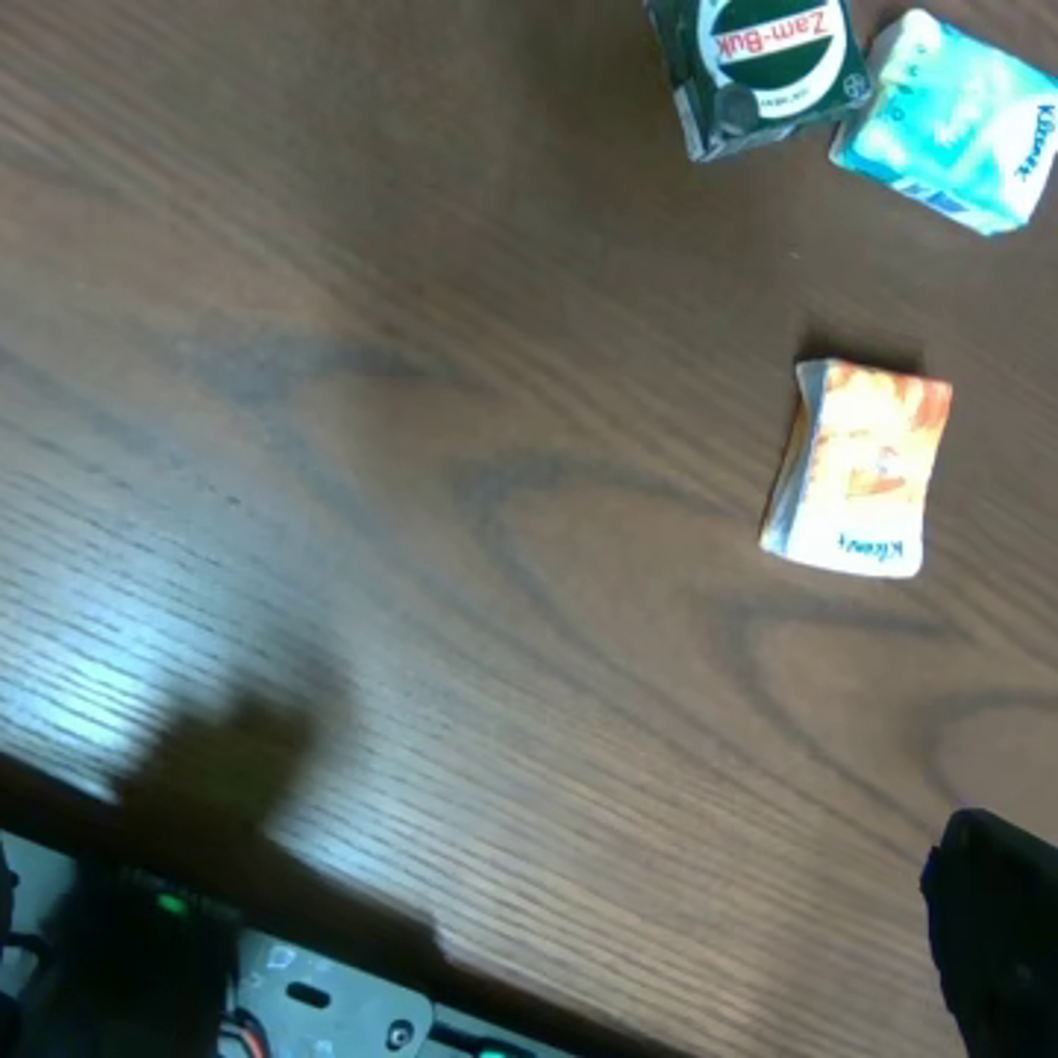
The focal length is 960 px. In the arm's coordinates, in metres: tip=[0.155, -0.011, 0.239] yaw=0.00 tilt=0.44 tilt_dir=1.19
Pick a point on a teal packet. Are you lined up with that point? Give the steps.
Teal packet: at (959, 133)
Going straight down, the gripper lands at: (335, 588)
Error right in the image: about 0.218 m
Error up in the image: about 0.164 m
Image right, in the arm's axes = (cos(yaw), sin(yaw)) = (cos(0.00), sin(0.00)) = (1.000, 0.000)
Image up, in the arm's axes = (-sin(yaw), cos(yaw)) = (0.000, 1.000)
Move = error right * image right + error up * image up = 0.218 * (1.000, 0.000) + 0.164 * (0.000, 1.000) = (0.218, 0.164) m
Target = tip + move = (0.155, -0.011) + (0.218, 0.164) = (0.373, 0.153) m
Distance to move = sqrt(0.218^2 + 0.164^2) = 0.273 m
Lined up (within 0.02 m)? 0.273 >= 0.02, so no
